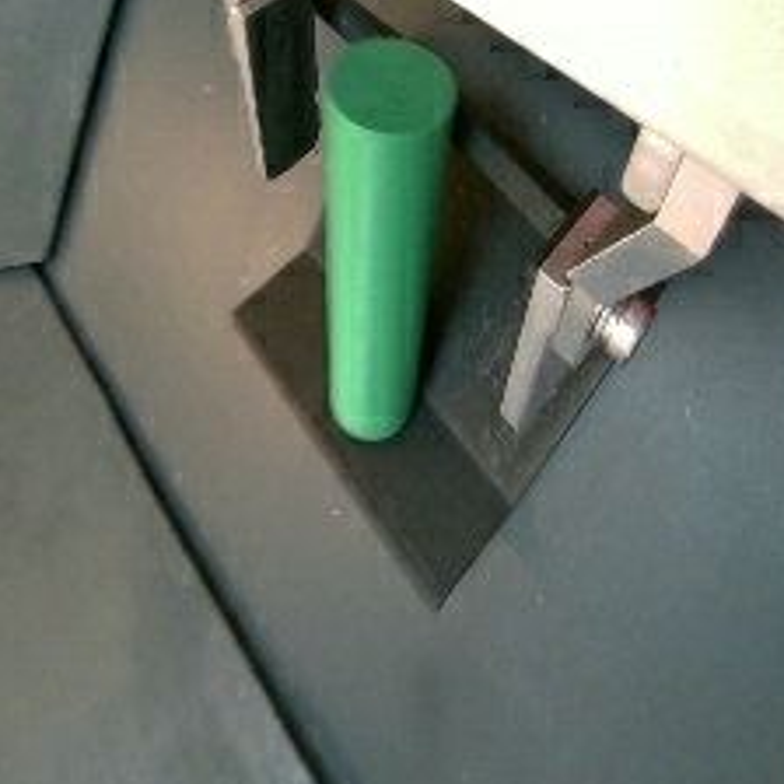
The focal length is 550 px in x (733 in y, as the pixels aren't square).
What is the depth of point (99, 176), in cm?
32.8
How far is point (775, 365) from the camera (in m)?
0.160
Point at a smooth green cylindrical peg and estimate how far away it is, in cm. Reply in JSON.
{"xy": [390, 103], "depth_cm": 13.0}
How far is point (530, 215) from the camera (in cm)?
13.7
